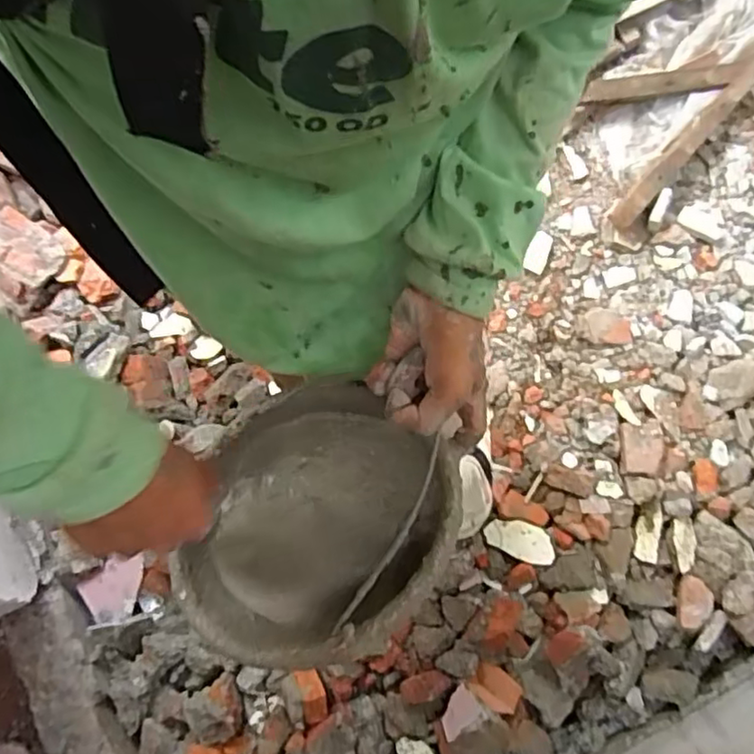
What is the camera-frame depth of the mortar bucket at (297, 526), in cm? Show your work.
Edge pixels: (171, 555), (452, 555)
Physical size parallel to the image plane ≈ 23.6 cm
Size in the image = 452 - 171 = 281 px
Focal length ≈ 650 px
Depth = focal length × physical size / size in the image = 650 × 23.6 / 281 = 54.6 cm
